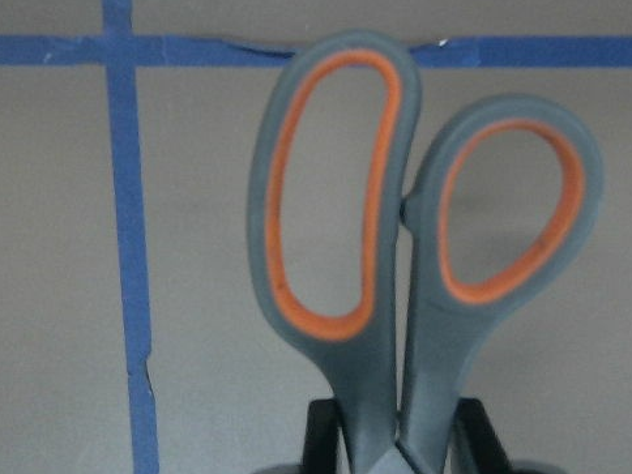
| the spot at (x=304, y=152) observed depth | 0.21 m |
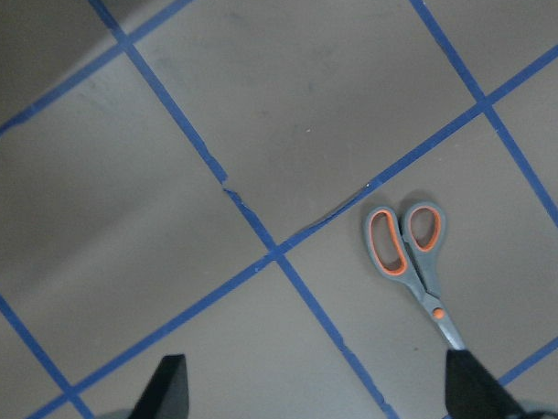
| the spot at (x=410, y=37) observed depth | 0.39 m |
